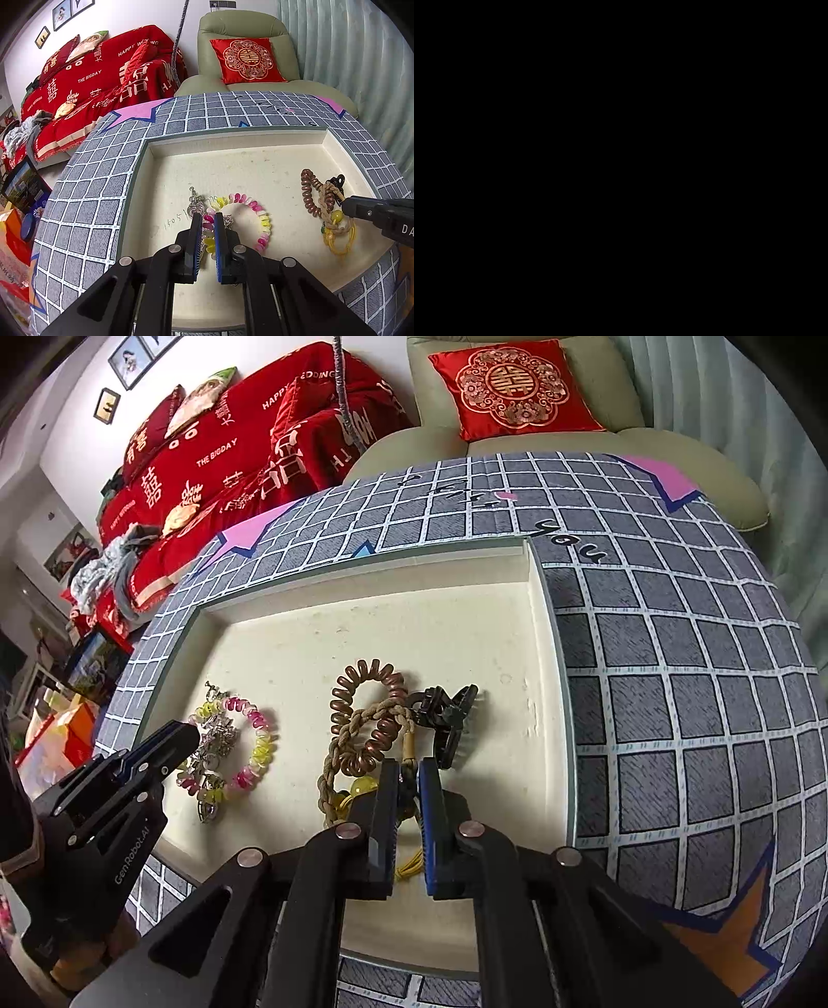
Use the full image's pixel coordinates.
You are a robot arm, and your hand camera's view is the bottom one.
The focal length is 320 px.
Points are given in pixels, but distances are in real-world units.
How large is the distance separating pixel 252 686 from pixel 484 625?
0.164 m

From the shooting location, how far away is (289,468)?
669mm

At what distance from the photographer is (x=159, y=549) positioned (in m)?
1.077

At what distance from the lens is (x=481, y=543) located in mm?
173

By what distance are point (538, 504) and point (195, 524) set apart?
132.3 cm

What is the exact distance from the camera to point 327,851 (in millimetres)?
67

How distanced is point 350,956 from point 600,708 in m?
0.155

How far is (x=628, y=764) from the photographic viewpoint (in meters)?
0.119

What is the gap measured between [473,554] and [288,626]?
0.147 meters

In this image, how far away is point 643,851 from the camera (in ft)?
0.319

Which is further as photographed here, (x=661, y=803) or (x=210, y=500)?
(x=210, y=500)

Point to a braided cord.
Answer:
(344, 731)

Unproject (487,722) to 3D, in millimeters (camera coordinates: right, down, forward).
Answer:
(39, 16, 151)

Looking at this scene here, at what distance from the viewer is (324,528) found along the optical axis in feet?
1.023

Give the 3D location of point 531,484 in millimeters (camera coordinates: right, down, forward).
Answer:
(126, -204, 252)

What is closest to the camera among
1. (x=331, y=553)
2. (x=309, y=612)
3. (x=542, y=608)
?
(x=542, y=608)

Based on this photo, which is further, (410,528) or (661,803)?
(410,528)

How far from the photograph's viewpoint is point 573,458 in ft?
0.884
